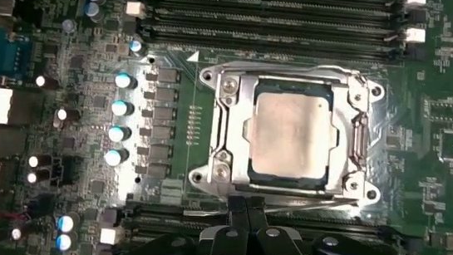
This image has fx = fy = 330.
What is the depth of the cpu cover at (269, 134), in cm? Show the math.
Real span ≈ 8.4 cm
Opposite edges: (211, 132), (368, 139)
Span in the image = sqrt((368 - 211)^2 + (139 - 132)^2) = 157 px
Depth = focal length * real span / span in the image = 330 * 8.4 / 157 = 17.7 cm
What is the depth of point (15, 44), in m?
0.176
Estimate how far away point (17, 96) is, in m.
0.158
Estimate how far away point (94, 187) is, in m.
0.177
